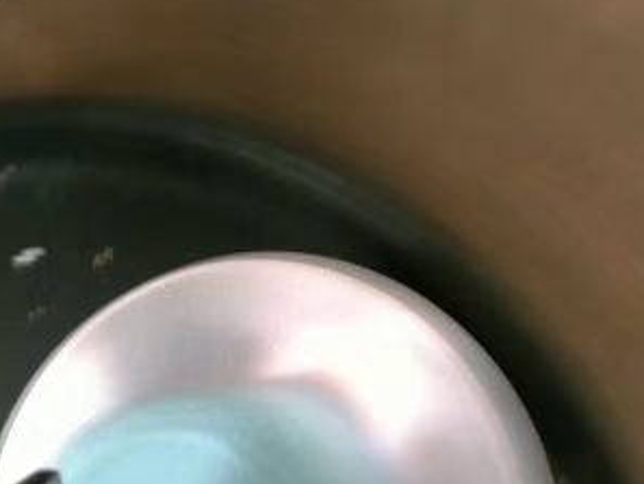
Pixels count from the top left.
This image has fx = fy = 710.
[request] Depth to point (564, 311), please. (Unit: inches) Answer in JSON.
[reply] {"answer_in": 8.3}
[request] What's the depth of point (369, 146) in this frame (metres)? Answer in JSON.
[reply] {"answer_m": 0.231}
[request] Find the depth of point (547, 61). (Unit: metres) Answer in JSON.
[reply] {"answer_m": 0.236}
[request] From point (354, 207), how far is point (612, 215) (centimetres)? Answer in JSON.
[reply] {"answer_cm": 8.1}
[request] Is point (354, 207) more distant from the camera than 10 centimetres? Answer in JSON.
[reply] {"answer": true}
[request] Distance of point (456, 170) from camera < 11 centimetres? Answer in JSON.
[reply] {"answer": false}
